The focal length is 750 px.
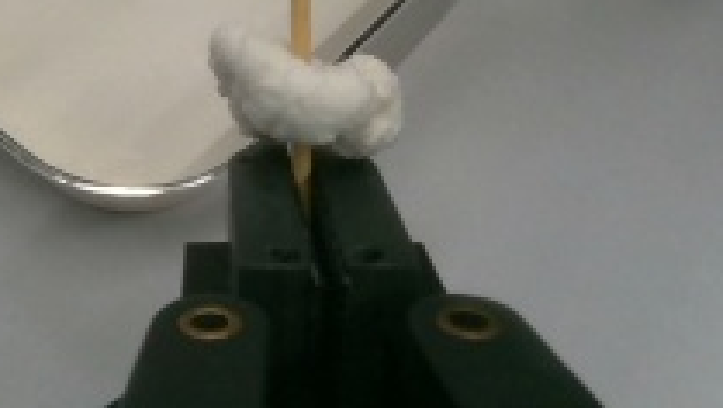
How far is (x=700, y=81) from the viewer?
0.712ft

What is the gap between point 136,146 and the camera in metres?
0.154

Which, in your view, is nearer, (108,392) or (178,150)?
(108,392)

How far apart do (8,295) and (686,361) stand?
0.135m

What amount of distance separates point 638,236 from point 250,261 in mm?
130

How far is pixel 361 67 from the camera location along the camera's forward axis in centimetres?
8.3

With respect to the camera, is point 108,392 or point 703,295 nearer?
point 108,392

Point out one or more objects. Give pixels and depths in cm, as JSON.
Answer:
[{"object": "puff", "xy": [306, 95], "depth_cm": 7.8}]

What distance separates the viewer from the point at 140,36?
0.556ft

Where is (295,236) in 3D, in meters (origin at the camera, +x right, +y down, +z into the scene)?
(-0.007, 0.003, 0.077)

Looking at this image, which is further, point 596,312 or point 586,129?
point 586,129

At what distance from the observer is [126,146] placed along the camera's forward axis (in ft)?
0.503

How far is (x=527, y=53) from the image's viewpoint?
0.205m

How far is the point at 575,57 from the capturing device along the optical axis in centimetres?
20.9

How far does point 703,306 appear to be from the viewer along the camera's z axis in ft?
0.580

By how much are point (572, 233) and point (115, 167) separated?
101mm

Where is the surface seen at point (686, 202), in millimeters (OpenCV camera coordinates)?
(74, -1, 191)

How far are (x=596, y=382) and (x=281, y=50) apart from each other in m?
0.108
